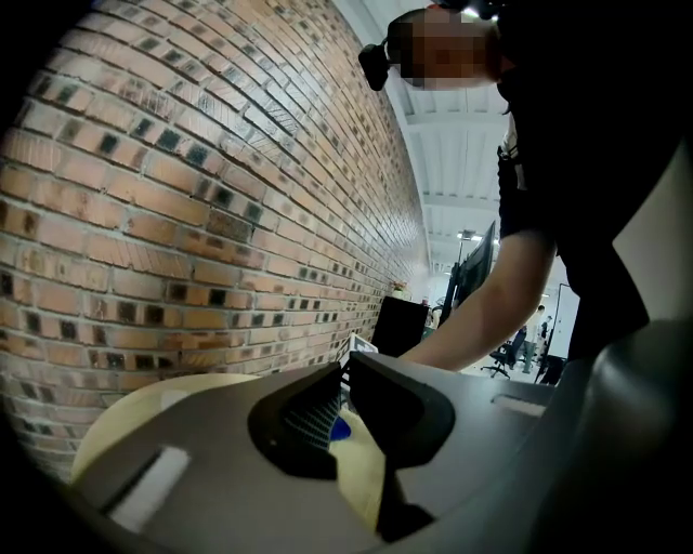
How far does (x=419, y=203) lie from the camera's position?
7.220 feet

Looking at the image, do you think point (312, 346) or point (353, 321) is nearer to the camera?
point (312, 346)

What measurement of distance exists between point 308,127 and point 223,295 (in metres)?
0.612

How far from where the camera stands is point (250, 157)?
341mm

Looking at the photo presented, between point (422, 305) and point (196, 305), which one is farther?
point (422, 305)

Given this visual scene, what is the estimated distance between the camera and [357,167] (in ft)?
2.470

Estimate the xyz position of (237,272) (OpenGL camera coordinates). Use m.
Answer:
(-0.295, 0.006, -0.395)

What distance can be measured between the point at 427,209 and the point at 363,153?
8.955ft

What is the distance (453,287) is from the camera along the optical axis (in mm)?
1364

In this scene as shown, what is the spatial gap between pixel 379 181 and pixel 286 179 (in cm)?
74.2

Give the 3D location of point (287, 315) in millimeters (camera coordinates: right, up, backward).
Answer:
(-221, -154, -581)

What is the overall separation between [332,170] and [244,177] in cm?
38.4

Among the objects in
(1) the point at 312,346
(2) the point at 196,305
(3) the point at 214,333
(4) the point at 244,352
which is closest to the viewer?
(2) the point at 196,305

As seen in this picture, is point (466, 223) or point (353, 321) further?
point (466, 223)

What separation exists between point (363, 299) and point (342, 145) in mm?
935

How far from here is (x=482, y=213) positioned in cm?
240.3

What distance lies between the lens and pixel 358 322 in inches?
46.08

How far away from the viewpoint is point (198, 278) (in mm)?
310

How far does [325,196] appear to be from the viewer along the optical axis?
61.7 centimetres

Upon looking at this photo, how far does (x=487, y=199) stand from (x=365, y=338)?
2.965 metres

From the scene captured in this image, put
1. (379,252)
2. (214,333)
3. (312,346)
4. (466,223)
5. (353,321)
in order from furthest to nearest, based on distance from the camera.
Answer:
1. (466,223)
2. (379,252)
3. (353,321)
4. (312,346)
5. (214,333)

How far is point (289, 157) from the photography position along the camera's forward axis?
0.438m

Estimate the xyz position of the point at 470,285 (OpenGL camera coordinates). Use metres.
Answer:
(0.933, -0.082, -1.061)
